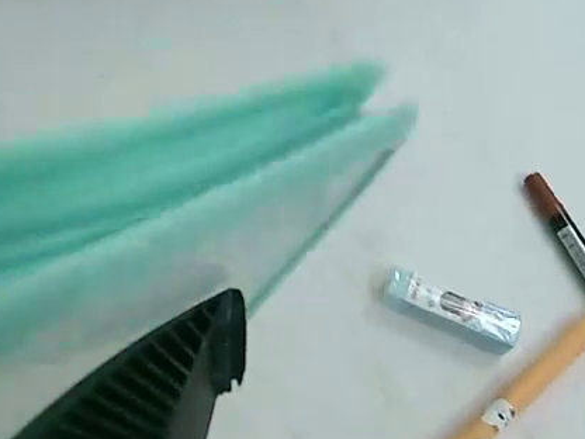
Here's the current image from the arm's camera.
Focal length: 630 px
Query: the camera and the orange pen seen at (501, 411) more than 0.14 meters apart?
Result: Yes
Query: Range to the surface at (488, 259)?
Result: 0.293 meters
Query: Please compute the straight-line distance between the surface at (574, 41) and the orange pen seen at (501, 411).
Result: 0.216 meters
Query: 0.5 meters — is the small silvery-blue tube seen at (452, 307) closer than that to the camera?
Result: Yes
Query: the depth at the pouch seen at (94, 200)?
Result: 0.300 meters
